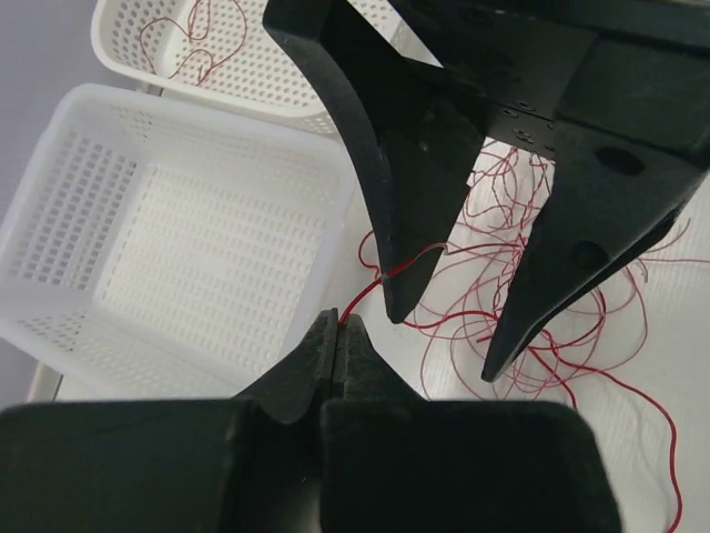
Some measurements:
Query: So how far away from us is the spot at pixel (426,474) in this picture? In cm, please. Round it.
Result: 3 centimetres
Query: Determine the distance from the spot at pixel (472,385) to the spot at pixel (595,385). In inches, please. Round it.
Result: 4 inches
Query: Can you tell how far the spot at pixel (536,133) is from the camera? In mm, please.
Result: 132 millimetres
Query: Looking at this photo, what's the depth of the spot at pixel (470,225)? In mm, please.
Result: 405 millimetres
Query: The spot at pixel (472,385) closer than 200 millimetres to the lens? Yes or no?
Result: no
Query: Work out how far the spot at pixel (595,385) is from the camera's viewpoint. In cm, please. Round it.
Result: 35 centimetres
